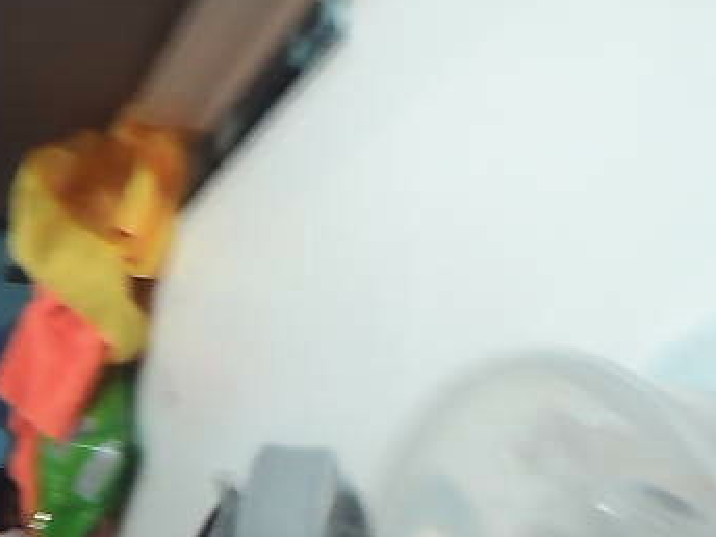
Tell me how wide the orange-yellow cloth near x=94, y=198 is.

14.0 centimetres or so.

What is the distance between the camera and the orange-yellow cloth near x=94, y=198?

About 88.3 centimetres from the camera.

